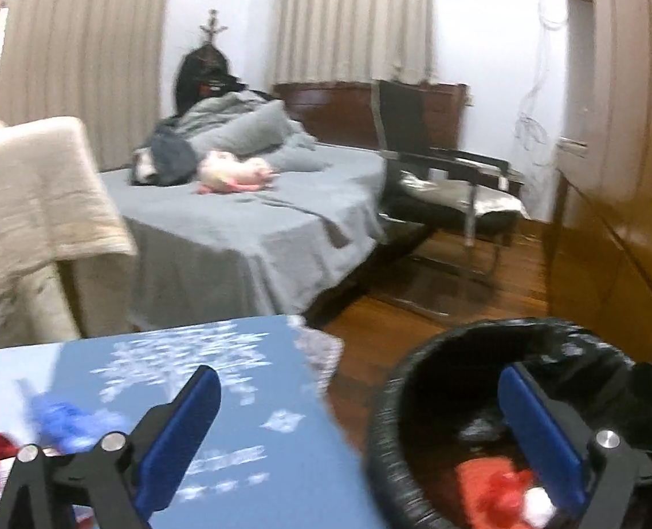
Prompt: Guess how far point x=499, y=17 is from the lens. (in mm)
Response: 1849 millimetres

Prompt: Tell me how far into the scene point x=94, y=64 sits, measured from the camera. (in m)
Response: 1.843 metres

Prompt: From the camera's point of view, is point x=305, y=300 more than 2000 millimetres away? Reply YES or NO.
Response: NO

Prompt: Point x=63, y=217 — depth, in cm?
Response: 52.7 centimetres

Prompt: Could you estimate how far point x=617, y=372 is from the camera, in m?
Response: 0.295 metres

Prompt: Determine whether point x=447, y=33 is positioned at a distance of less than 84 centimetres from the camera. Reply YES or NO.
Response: NO

